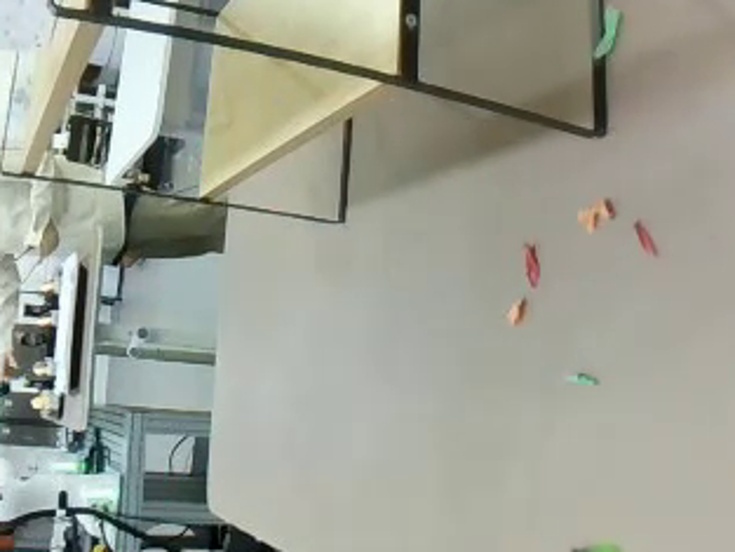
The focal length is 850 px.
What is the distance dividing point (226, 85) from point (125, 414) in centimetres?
198.3

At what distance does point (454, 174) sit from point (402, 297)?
0.126m

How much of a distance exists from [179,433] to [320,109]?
2275 mm

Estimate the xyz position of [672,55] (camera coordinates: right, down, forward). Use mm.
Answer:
(193, -141, 500)

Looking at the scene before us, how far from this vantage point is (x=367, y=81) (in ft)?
1.710

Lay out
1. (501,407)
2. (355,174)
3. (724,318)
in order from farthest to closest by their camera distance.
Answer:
1. (355,174)
2. (501,407)
3. (724,318)

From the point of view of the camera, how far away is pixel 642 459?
0.486 m

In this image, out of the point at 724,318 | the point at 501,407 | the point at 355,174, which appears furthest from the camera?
the point at 355,174

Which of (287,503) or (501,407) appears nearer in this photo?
(501,407)

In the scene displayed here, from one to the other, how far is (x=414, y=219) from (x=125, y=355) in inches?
96.31

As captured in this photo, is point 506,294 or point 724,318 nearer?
point 724,318

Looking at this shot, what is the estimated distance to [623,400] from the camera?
1.669 ft

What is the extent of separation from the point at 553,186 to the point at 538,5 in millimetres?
151

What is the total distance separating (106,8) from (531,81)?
34.3cm

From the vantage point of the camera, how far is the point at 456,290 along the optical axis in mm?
694

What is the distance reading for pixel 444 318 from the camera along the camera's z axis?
703 millimetres

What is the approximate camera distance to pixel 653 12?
20.35 inches

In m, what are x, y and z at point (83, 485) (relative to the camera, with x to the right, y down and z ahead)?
(-0.869, 0.637, 2.431)

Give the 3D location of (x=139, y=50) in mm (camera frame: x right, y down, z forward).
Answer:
(-582, -589, 2080)

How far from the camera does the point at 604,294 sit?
0.537 meters

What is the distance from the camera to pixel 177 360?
314.2 cm

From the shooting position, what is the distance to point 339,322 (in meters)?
0.883

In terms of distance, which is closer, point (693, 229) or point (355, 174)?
point (693, 229)
